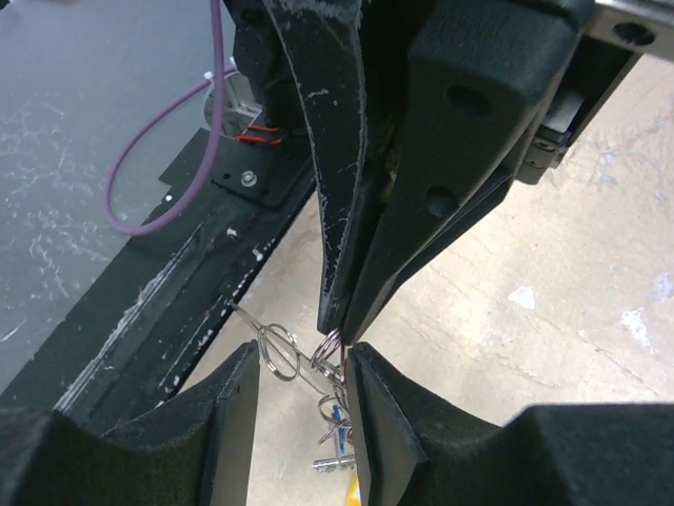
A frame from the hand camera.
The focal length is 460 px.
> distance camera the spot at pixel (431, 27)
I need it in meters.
Estimated at 0.072 meters.
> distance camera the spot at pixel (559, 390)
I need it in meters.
Estimated at 0.292 meters.
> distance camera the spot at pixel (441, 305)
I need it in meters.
Estimated at 0.327 meters.
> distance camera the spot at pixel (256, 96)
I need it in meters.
Estimated at 0.390 meters.
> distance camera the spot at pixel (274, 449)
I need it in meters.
Estimated at 0.290 meters.
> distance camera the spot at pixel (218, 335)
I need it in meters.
Estimated at 0.331 meters.
